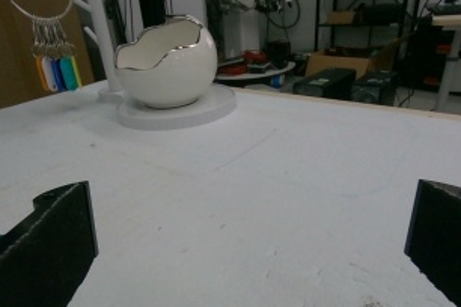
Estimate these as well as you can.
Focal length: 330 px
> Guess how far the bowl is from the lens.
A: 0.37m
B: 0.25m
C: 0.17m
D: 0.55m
A
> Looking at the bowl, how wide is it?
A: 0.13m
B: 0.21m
A
